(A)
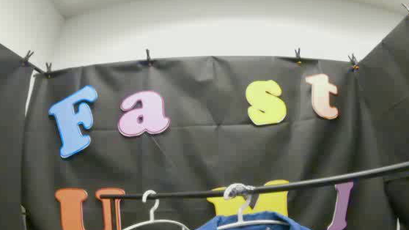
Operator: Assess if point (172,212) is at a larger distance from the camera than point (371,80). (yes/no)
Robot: no
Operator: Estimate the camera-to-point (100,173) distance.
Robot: 85.2 cm
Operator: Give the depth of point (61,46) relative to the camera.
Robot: 200.2 cm
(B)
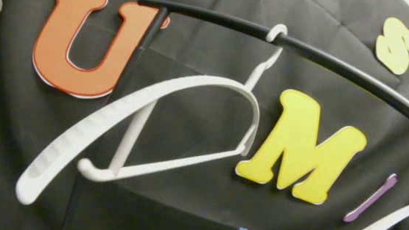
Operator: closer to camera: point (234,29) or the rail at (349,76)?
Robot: the rail at (349,76)
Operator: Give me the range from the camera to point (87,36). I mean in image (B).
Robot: 47.0 cm
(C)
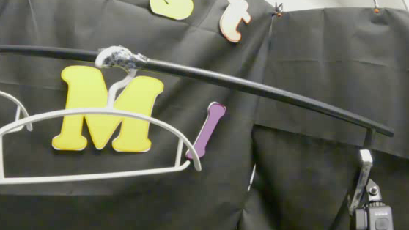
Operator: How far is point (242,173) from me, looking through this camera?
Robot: 99.8 cm
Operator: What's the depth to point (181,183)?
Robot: 83.0 cm
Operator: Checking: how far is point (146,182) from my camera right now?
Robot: 74.8 cm
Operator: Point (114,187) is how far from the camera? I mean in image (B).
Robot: 52.5 cm
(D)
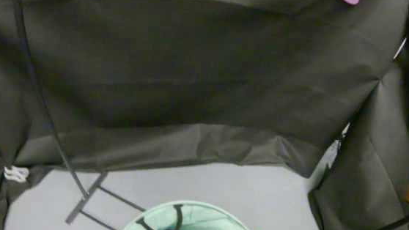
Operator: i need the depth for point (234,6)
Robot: 57.0 cm
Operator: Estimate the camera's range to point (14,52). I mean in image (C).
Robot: 24.1 cm
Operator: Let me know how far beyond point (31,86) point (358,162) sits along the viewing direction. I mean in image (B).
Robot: 11.4 cm
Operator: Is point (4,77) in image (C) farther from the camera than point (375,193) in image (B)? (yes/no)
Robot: no
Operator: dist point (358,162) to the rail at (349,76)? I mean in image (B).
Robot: 54.3 cm
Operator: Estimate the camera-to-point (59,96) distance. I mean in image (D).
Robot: 68.7 cm
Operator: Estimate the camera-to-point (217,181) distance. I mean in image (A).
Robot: 86.0 cm
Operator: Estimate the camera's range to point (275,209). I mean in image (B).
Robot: 59.9 cm
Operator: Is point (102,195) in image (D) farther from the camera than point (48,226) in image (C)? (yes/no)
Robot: yes
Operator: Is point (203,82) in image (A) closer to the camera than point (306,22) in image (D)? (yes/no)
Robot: no
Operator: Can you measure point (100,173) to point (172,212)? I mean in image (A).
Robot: 34.4 cm
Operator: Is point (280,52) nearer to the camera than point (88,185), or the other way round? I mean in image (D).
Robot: point (280,52)
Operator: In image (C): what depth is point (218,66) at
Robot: 87.1 cm
